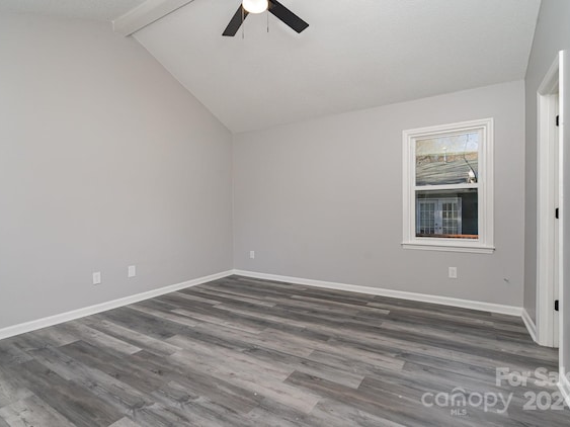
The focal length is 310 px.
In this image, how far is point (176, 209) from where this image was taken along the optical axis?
4289mm

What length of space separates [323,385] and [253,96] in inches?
143

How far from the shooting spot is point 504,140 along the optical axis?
10.8 feet

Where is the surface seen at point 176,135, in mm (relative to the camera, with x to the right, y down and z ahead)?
(-1531, -1105, 4273)

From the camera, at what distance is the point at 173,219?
4.25m

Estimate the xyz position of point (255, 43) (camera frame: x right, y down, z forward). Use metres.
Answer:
(-0.33, -1.92, 3.44)

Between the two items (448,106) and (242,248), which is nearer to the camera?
(448,106)

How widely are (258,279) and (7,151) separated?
344 cm

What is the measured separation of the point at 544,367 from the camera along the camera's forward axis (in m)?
2.18

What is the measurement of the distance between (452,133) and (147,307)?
4.10 meters

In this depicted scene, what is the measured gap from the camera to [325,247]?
14.4 ft

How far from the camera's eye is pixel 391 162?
3882 mm

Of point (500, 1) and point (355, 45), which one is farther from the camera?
point (355, 45)

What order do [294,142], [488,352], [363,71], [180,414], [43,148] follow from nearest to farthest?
[180,414] < [488,352] < [43,148] < [363,71] < [294,142]

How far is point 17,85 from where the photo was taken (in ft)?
9.06

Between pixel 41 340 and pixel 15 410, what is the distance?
1105 millimetres

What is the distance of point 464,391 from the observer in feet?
6.31

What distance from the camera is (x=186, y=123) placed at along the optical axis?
14.5 ft

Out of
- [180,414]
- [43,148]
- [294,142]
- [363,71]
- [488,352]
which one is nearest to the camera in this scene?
[180,414]

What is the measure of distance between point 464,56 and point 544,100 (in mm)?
902

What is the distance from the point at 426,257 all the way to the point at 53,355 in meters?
3.81

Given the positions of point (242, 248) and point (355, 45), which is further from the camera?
point (242, 248)

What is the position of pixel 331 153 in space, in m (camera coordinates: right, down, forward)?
(0.64, -0.84, 4.30)
